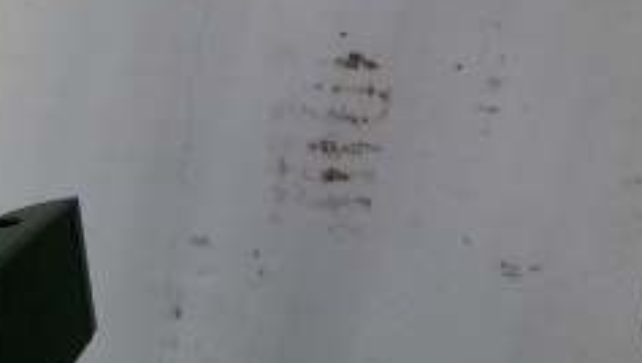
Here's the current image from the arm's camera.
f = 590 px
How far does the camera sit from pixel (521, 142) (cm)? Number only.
23.4
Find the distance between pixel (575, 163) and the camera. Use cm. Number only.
23.4
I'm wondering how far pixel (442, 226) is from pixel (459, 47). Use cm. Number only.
7.1
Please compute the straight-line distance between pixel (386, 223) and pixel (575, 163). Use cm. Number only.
7.9
